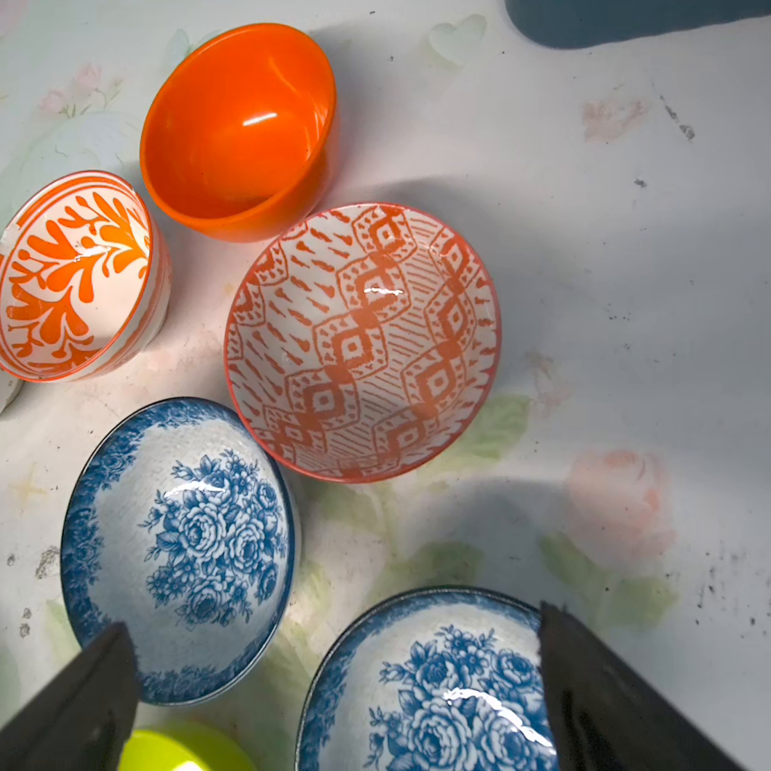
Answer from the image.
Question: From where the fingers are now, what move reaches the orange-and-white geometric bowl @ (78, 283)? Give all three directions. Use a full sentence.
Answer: I can touch the orange-and-white geometric bowl @ (78, 283) with my fingertips by moving 6.2 in left, 0.1 in up and 8.7 in forward.

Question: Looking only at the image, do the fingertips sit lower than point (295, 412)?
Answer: Yes.

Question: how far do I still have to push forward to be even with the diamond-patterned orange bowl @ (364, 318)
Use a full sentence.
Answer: The approach-axis offset between the TCP and the diamond-patterned orange bowl @ (364, 318) is 6.7 in.

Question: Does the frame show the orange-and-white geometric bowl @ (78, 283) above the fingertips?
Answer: Yes.

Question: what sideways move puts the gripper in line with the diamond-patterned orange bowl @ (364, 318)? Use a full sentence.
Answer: Measured left/right from the fingertips, the diamond-patterned orange bowl @ (364, 318) sits 0.7 in right.

